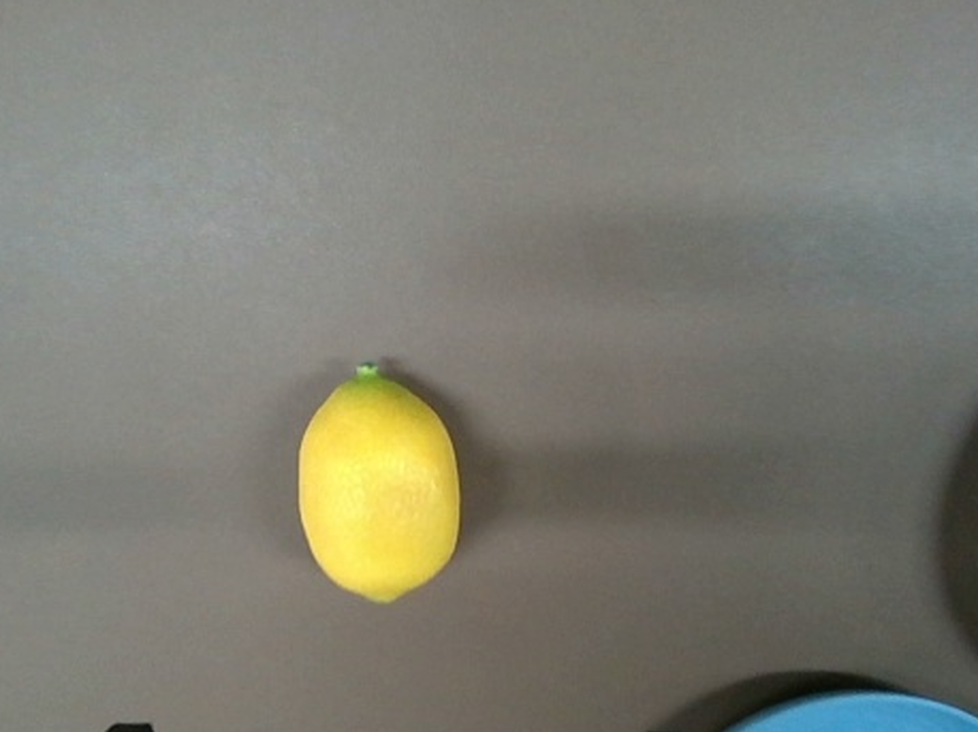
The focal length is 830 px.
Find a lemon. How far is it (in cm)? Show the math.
Position in the image: (376, 455)
Edge pixels: (379, 372), (379, 600)
Apparent size = 600 - 372 = 228 px
Actual size ≈ 8.8 cm
Depth = focal length * actual size / apparent size = 830 * 8.8 / 228 = 32.0 cm
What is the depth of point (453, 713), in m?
0.389
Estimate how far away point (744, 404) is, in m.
0.350
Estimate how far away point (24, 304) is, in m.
0.338
